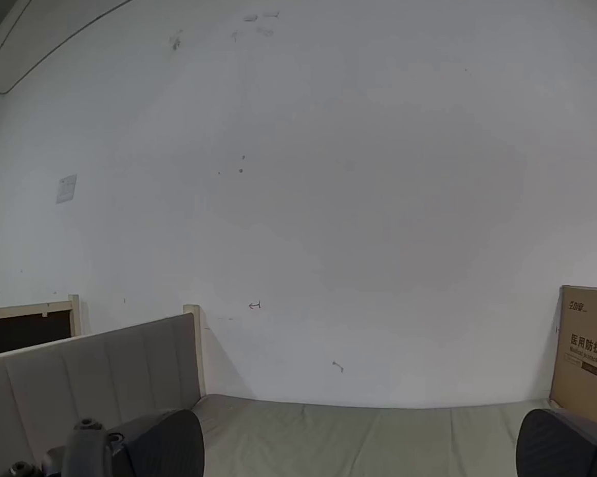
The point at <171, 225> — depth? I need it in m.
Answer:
1.252
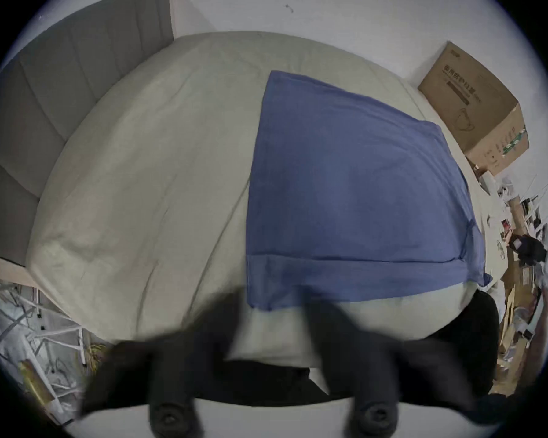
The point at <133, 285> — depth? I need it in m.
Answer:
0.142
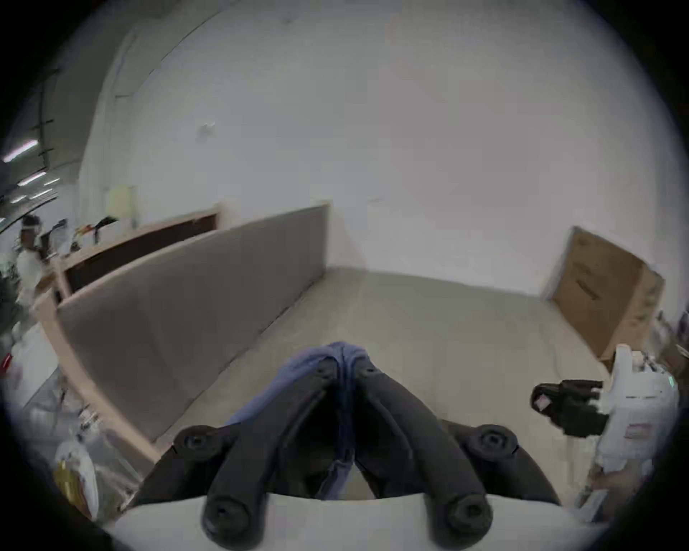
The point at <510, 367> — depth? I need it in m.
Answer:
0.489
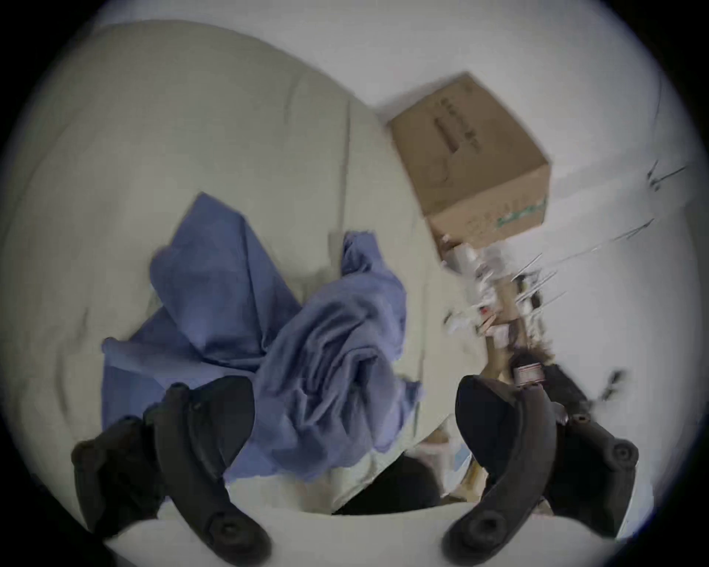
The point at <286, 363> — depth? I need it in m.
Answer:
0.184
